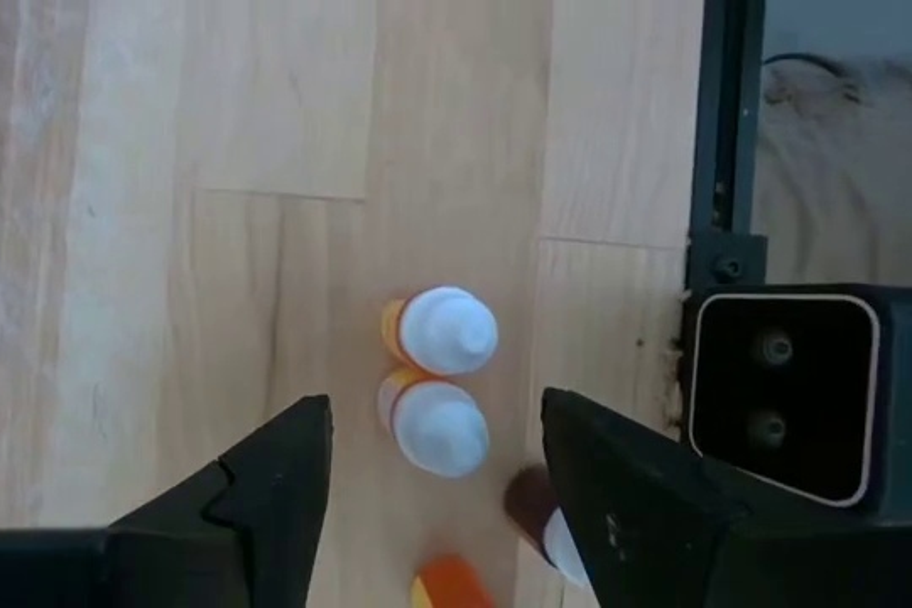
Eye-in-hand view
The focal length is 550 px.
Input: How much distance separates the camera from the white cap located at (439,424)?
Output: 10.0cm
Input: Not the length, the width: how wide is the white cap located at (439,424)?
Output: 1.7cm
